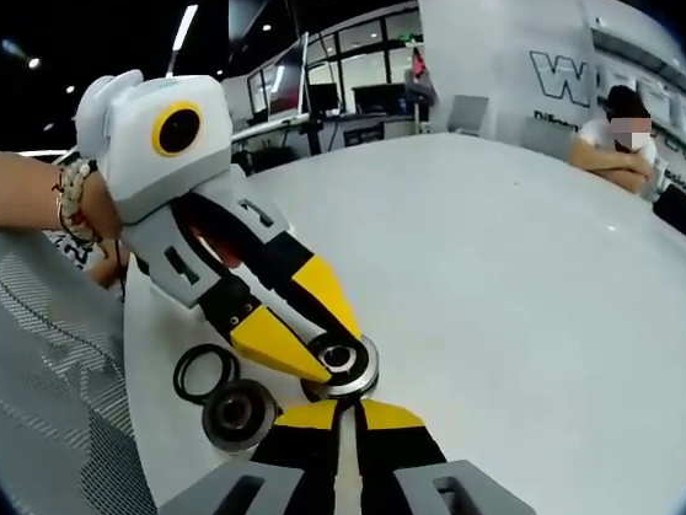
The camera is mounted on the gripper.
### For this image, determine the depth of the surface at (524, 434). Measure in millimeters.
86

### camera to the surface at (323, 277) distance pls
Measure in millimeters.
134

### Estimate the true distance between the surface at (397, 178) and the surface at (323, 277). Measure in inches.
13.5

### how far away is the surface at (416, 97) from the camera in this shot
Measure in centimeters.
212.4

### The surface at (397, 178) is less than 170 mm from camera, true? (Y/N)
N.

